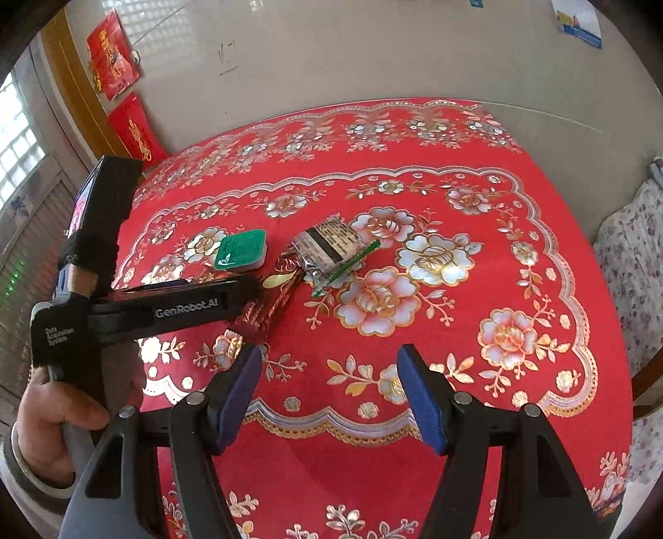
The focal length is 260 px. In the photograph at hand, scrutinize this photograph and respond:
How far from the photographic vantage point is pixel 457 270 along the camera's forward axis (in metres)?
0.18

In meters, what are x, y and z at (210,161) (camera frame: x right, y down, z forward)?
(-0.236, -0.236, 0.431)

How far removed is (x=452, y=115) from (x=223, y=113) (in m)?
0.52

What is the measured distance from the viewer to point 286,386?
0.17 meters

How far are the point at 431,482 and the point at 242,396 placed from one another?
12.4 centimetres

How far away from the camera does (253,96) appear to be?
1.523ft

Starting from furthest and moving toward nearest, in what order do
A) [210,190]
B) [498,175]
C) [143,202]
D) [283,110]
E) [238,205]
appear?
[283,110]
[143,202]
[210,190]
[238,205]
[498,175]

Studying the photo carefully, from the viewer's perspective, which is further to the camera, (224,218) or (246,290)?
(224,218)

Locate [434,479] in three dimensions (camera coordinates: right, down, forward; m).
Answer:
(0.064, 0.120, 0.109)

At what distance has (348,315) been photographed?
187mm

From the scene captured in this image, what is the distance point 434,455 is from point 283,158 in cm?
39.7

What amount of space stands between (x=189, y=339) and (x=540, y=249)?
0.33 metres

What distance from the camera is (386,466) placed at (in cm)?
12.2

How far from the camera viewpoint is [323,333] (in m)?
0.18

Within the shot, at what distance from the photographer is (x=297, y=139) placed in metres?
0.39

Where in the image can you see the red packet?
(269, 303)

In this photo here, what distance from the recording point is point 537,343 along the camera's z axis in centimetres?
13.5

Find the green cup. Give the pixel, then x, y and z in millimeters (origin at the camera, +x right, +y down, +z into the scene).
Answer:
(243, 249), at (-80, -29, 228)
